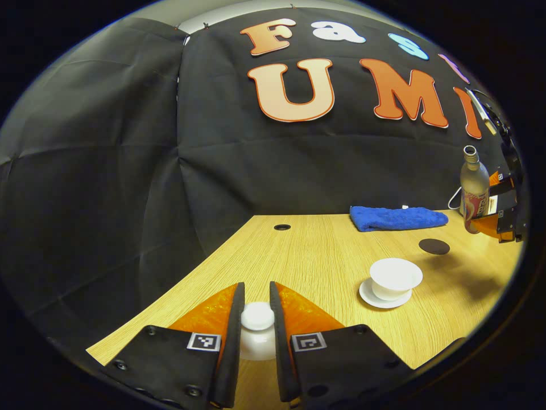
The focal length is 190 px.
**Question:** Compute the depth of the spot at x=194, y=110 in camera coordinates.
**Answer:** Around 576 mm.

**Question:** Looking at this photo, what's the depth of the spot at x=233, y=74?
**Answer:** It's 536 mm away.

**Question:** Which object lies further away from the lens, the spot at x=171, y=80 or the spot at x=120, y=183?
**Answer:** That would be the spot at x=171, y=80.

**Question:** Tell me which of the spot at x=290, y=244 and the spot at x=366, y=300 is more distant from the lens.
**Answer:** The spot at x=290, y=244 is further away.

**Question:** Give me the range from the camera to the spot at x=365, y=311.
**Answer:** The depth is 202 mm.

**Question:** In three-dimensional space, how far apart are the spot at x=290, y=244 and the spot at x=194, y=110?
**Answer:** It's about 649 mm.

